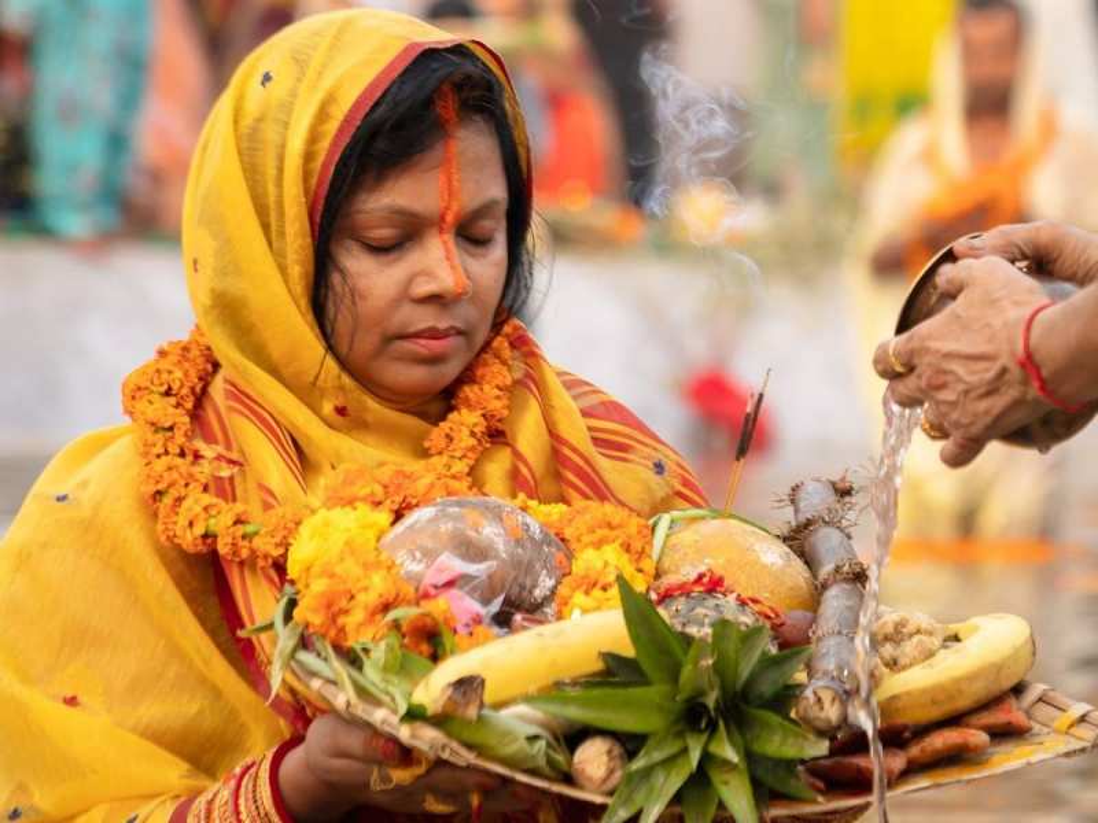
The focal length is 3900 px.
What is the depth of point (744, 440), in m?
6.000
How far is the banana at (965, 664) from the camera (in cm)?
513.3
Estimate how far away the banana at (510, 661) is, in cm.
488.7
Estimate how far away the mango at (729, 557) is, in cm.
547.3
